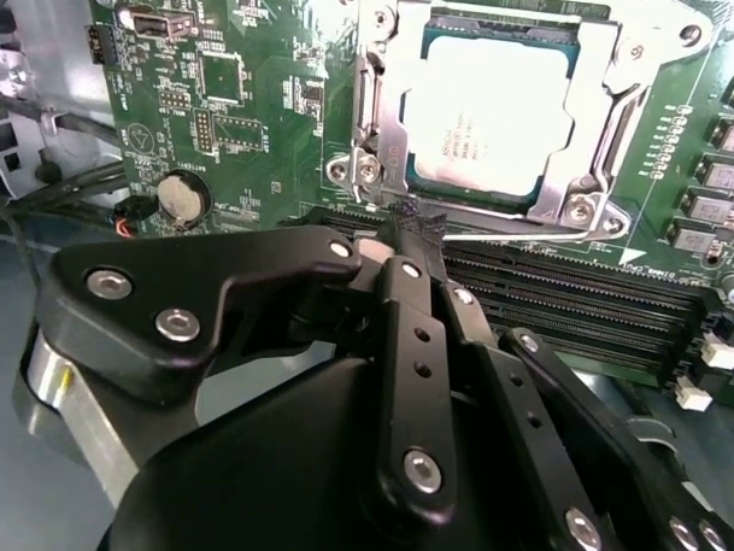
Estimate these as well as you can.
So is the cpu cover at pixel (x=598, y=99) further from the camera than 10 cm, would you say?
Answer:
Yes.
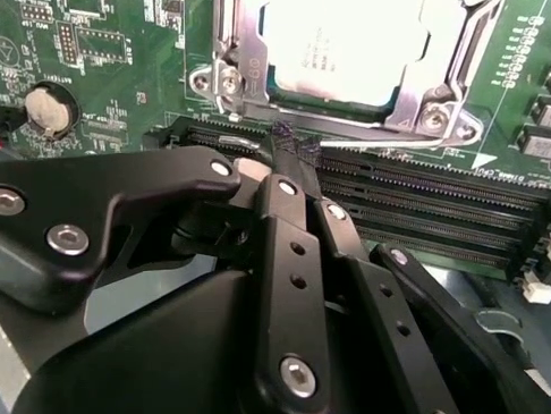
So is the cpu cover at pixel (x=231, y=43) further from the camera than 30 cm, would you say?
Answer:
No.
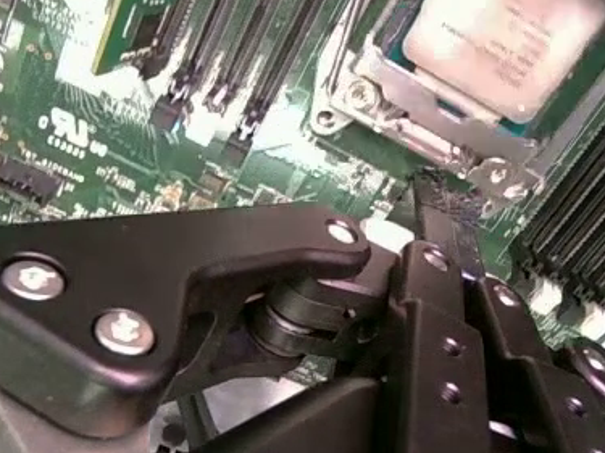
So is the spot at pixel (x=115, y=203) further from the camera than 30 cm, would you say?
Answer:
No.
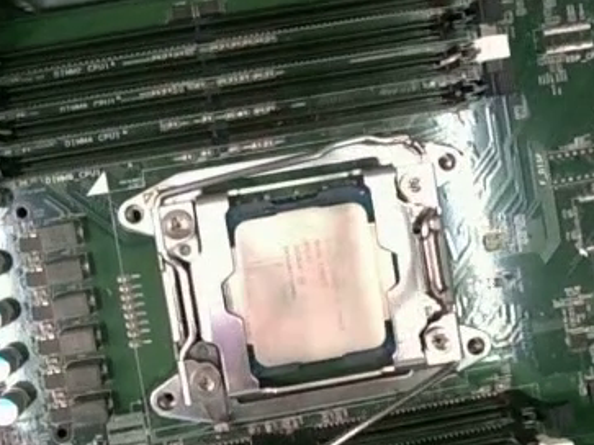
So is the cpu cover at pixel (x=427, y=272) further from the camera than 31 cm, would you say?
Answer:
No.
